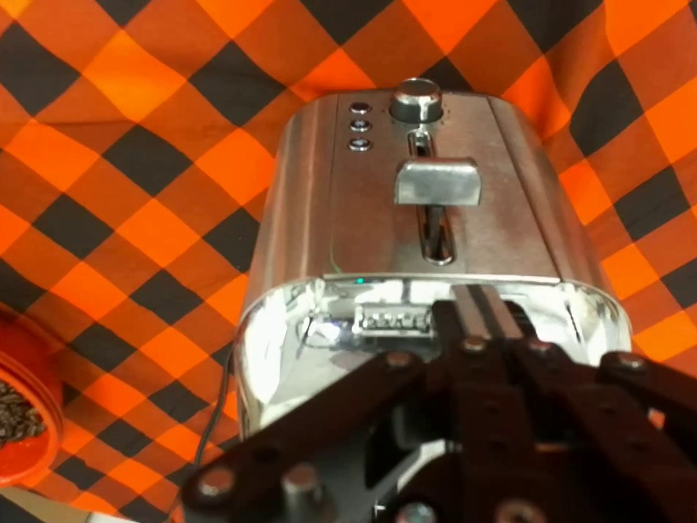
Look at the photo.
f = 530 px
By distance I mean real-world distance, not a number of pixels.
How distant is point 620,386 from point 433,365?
1.6 inches
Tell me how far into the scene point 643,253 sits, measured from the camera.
14.1 inches
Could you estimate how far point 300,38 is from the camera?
11.5 inches
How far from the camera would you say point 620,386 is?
4.1 inches
